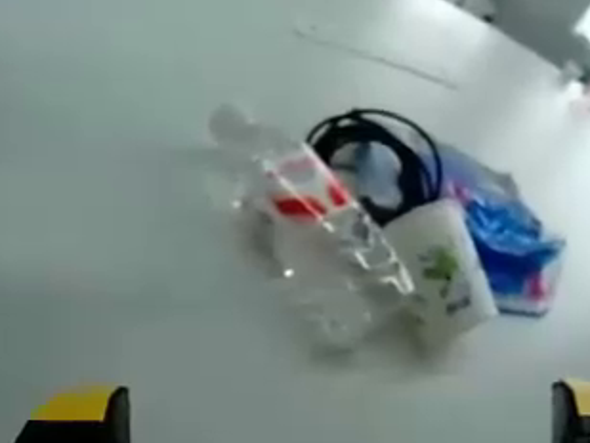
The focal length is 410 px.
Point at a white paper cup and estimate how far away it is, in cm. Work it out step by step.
Pixel: (453, 300)
Edges: (419, 206), (462, 333)
Apparent size = sqrt((462 - 419)^2 + (333 - 206)^2) = 134 px
True size: about 8.3 cm
Distance = focal length * true size / apparent size = 410 * 8.3 / 134 = 25.4 cm
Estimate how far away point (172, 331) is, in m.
0.20
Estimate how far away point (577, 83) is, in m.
1.39
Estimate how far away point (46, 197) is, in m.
0.21
